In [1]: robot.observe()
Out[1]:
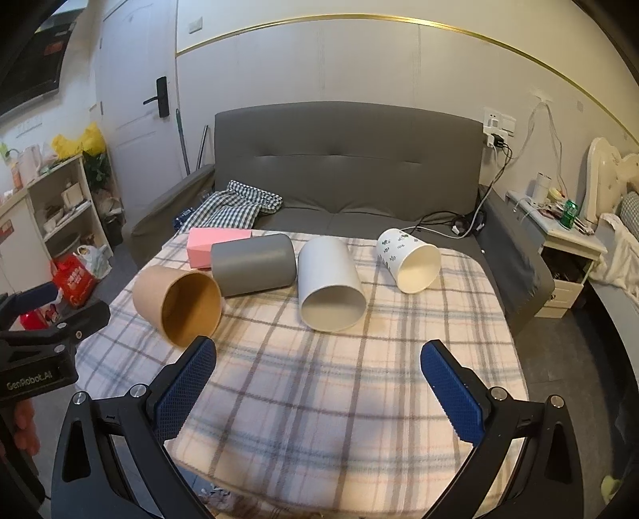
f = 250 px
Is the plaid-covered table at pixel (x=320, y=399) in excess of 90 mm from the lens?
yes
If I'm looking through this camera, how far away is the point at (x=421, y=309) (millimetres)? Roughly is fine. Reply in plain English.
About 291 mm from the camera.
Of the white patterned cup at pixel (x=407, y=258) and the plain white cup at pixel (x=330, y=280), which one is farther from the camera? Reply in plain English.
That's the white patterned cup.
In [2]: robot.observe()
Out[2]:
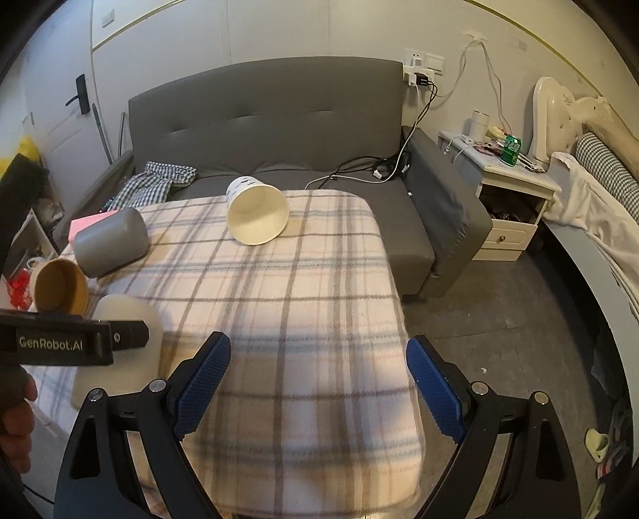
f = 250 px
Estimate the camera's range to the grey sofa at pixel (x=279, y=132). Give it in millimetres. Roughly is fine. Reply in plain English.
Estimated at 784 mm.
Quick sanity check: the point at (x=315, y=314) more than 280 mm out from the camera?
no
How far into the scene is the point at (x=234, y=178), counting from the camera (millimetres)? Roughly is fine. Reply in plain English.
The point at (x=234, y=178) sits about 851 mm away.
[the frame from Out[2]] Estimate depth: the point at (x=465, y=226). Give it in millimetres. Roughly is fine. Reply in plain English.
The point at (x=465, y=226) sits about 471 mm away.
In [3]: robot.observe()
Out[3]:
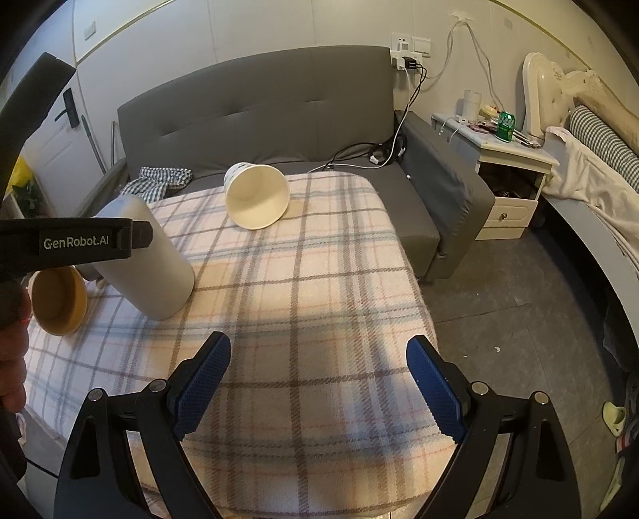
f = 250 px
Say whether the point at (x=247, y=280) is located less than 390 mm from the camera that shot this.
yes
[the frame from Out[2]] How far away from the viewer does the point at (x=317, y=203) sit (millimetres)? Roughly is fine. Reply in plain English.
Its depth is about 339 mm.
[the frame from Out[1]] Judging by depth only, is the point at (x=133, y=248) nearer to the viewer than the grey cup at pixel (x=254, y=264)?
no
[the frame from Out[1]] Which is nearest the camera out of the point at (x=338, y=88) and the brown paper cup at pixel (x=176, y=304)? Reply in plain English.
That's the brown paper cup at pixel (x=176, y=304).
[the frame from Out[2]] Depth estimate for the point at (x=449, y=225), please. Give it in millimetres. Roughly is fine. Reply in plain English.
It's 528 mm away.
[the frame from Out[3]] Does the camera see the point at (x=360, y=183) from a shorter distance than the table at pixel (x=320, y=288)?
no
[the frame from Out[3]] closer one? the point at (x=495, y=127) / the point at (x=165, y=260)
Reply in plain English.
The point at (x=165, y=260) is in front.
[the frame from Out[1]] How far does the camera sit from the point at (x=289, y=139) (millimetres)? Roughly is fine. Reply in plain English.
I'd say 884 mm.
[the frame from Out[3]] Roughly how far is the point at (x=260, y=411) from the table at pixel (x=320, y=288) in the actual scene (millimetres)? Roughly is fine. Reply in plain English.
Just about 110 mm.
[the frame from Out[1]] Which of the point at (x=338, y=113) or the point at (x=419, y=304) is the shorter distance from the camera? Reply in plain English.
the point at (x=419, y=304)
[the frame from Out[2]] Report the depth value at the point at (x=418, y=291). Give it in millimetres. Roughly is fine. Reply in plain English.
Somewhere near 679 mm.
